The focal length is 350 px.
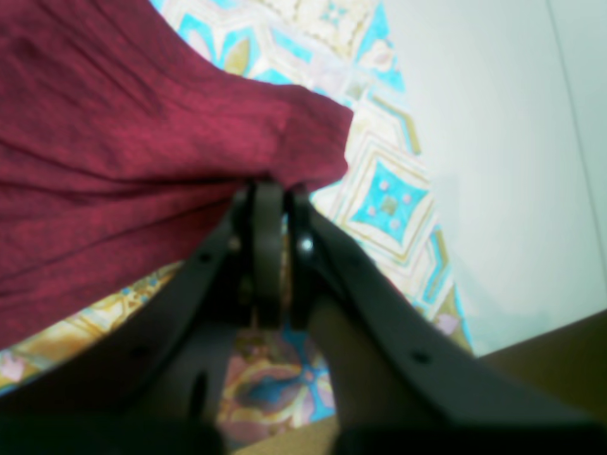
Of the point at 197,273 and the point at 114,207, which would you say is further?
the point at 114,207

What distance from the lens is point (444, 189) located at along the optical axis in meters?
0.17

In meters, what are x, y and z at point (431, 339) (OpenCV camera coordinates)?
(0.023, 0.020, 0.064)

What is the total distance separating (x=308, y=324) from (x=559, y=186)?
158mm

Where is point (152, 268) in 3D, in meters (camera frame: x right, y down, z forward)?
(-0.061, 0.016, 0.135)

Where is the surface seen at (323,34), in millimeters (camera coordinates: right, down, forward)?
(8, -86, 155)

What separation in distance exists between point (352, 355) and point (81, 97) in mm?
134

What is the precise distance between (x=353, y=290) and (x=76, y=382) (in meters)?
0.05

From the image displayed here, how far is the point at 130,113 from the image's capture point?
13.1 centimetres

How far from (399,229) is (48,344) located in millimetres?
162

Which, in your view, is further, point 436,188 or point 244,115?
point 436,188

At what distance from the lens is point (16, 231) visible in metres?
0.12

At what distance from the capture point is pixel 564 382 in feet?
0.64

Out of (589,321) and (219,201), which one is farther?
(589,321)

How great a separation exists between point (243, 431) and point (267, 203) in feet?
0.42

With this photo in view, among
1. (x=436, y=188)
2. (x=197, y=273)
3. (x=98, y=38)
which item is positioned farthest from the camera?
(x=436, y=188)

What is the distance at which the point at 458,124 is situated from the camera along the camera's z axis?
0.17m

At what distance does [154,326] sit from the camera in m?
0.06

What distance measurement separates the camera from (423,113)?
16.7 cm

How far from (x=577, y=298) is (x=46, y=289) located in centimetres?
25.3

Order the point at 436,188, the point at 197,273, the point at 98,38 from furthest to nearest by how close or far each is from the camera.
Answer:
the point at 436,188
the point at 98,38
the point at 197,273

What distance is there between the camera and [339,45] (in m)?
0.16

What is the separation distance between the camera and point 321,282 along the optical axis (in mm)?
87
